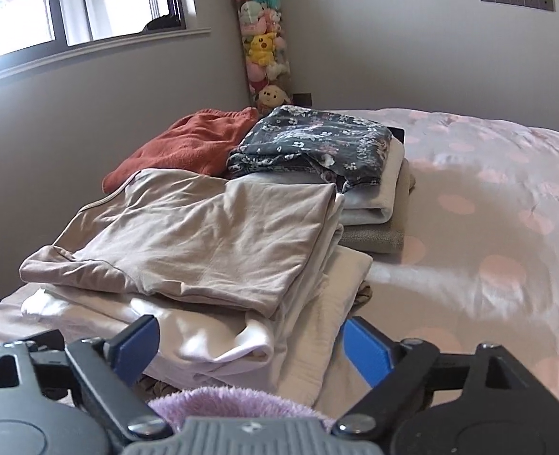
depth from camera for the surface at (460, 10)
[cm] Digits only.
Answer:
147.2
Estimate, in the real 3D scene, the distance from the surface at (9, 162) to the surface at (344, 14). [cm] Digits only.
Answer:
185.6
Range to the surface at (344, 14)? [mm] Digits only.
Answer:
1787
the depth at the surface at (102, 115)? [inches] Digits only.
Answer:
53.6
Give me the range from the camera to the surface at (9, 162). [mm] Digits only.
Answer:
1034
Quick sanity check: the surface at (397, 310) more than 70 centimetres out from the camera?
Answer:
No
